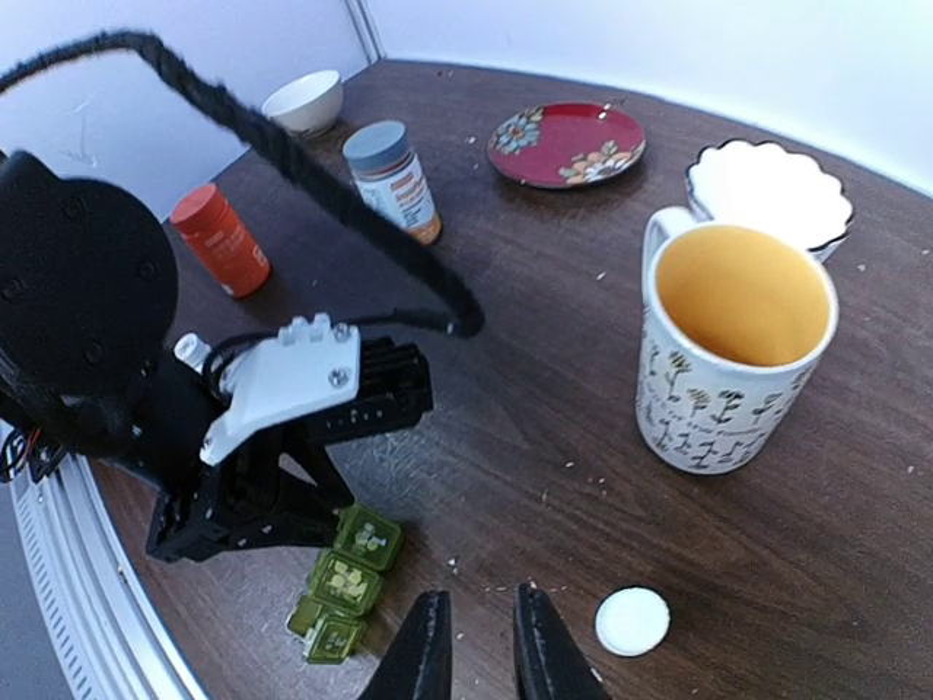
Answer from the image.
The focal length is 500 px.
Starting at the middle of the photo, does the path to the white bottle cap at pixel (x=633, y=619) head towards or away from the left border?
away from
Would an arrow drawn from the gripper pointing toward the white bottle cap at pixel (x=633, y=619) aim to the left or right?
right
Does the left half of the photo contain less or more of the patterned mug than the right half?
less
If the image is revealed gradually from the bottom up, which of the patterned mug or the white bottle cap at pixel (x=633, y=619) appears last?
the patterned mug
